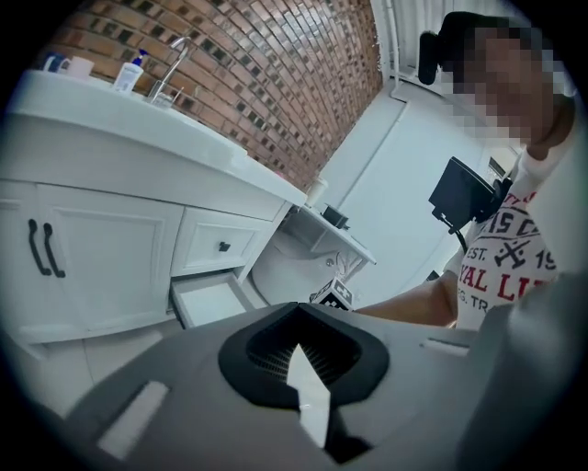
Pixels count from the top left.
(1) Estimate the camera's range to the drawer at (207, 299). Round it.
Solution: approx. 43 cm
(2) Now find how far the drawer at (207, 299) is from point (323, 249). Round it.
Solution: approx. 81 cm
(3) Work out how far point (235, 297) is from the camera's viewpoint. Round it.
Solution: approx. 53 cm
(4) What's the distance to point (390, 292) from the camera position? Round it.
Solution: approx. 108 cm
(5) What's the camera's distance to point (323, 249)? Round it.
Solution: approx. 103 cm
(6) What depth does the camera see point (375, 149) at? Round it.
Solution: approx. 120 cm
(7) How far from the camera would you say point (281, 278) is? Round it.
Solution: approx. 92 cm
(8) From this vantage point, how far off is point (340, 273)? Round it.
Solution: approx. 79 cm
